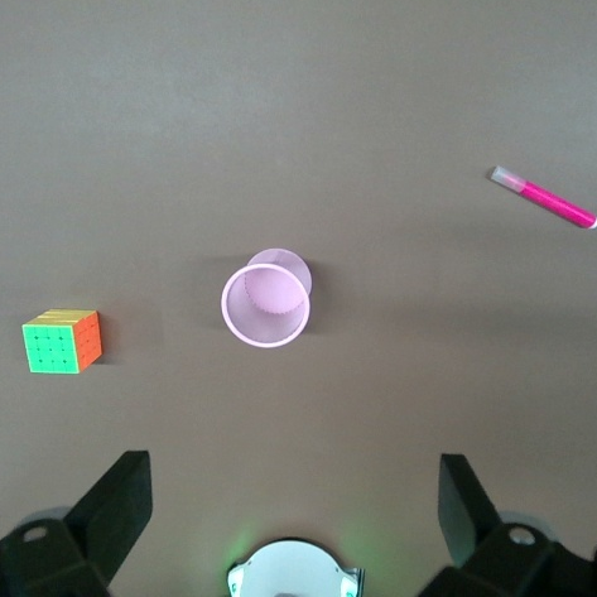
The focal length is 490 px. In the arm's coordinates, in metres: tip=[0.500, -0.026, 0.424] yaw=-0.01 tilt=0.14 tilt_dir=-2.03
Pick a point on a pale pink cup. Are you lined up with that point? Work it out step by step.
Pale pink cup: at (265, 297)
Going straight down, the gripper lands at: (339, 273)
Error right in the picture: about -0.090 m
Error up in the picture: about -0.027 m
Picture right, in the arm's axes = (cos(yaw), sin(yaw)) = (cos(-0.01), sin(-0.01)) = (1.000, -0.010)
Picture up, in the arm's axes = (-sin(yaw), cos(yaw)) = (0.010, 1.000)
Move = error right * picture right + error up * picture up = -0.090 * (1.000, -0.010) + (-0.027) * (0.010, 1.000) = (-0.090, -0.026) m
Goal = tip + move = (0.500, -0.026) + (-0.090, -0.026) = (0.410, -0.052) m
Length of the move = sqrt((-0.090)^2 + (-0.026)^2) = 0.094 m
Lined up (within 0.02 m)? 0.094 >= 0.02, so no
